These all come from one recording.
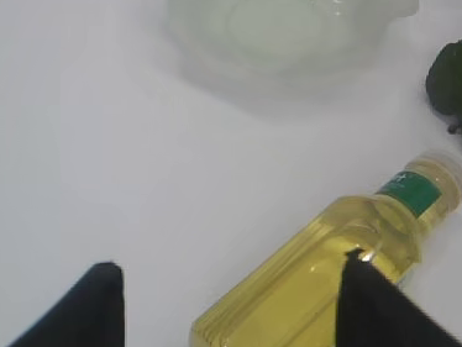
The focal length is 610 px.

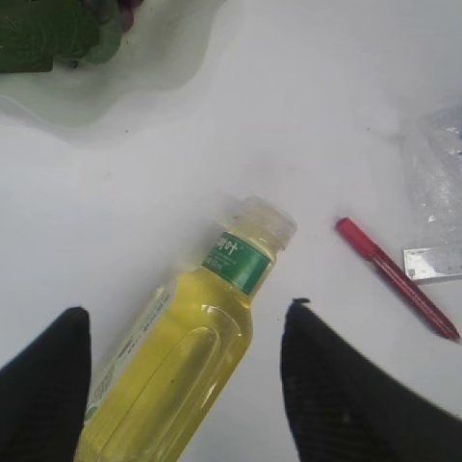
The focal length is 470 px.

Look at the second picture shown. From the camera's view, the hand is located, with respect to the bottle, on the right.
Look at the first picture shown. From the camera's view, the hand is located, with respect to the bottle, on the left.
